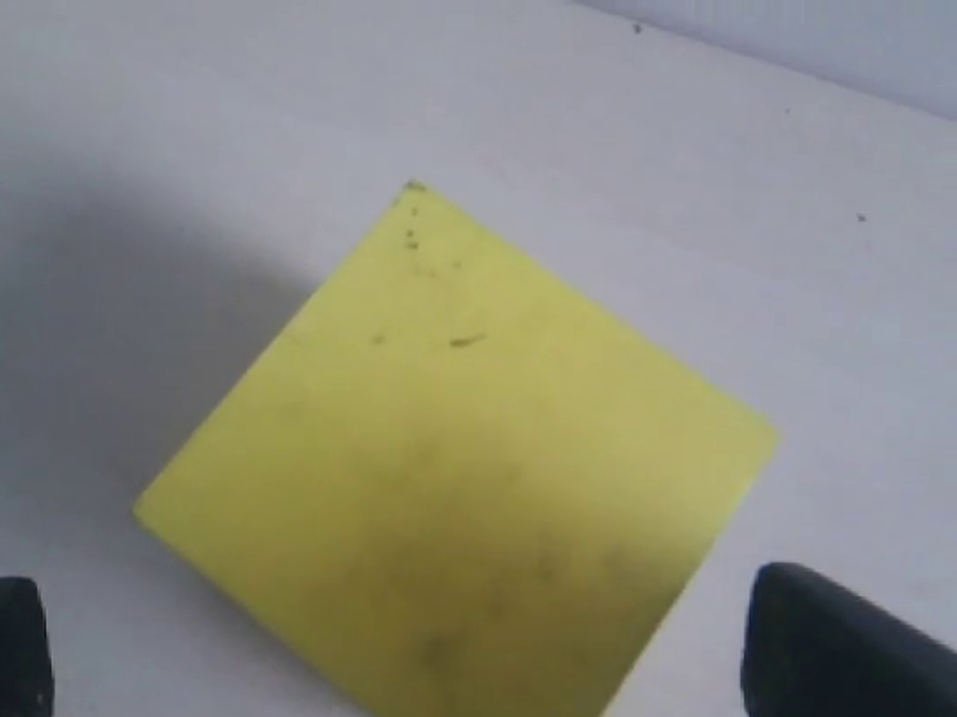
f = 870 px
If I'm looking through this camera, how far away is the yellow cube? Measure in inches. -> It's 4.2 inches away.
The yellow cube less wide than 1 inch? -> no
